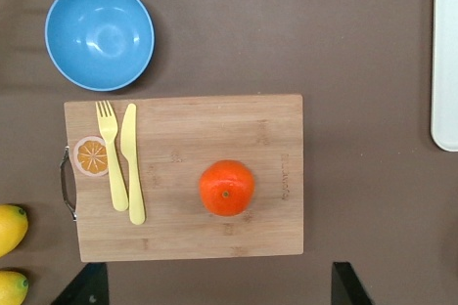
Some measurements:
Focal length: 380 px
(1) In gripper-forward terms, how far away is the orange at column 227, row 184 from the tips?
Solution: 32.0 centimeters
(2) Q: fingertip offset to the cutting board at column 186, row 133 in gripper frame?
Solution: left: 7.2 centimeters / up: 2.1 centimeters / forward: 37.2 centimeters
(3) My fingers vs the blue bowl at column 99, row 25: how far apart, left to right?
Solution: left: 18.5 centimeters
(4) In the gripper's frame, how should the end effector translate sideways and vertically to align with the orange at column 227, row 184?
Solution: left: 1.2 centimeters / down: 3.9 centimeters
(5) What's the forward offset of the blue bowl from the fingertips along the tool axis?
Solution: 35.6 centimeters
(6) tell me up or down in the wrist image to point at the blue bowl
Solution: up
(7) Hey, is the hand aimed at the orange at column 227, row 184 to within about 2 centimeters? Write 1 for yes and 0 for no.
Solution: 0
